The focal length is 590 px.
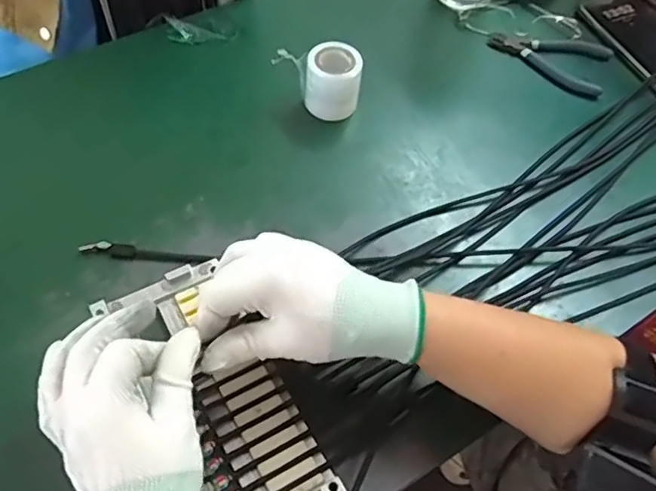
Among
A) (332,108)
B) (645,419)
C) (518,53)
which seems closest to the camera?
(645,419)

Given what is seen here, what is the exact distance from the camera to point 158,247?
485 mm

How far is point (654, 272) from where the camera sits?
500 mm

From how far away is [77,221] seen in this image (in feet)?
2.217

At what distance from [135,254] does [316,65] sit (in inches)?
9.00

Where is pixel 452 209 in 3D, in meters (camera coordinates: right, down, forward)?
(0.109, -0.031, 0.519)

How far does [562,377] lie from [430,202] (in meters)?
0.210

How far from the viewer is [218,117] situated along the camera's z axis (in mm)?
674

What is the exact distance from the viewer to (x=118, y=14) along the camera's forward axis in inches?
28.76

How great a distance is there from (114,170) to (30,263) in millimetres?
137

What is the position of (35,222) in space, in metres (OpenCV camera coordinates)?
(-0.323, -0.025, 0.657)

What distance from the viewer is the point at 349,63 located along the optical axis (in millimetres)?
548

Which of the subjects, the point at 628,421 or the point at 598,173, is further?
the point at 598,173

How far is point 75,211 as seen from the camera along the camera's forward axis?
674 millimetres

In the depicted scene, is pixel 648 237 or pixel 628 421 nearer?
pixel 628 421

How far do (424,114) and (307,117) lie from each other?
0.378 ft

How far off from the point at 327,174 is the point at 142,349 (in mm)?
261

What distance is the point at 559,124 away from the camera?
0.585 m

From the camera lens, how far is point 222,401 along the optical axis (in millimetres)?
406

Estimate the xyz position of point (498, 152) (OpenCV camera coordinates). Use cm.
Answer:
(16.1, -8.8, 56.4)

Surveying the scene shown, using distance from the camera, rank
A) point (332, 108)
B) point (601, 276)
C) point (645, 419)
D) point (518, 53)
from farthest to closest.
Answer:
point (518, 53) > point (332, 108) > point (601, 276) > point (645, 419)

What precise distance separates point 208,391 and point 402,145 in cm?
29.2

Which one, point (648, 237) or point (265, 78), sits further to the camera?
point (265, 78)
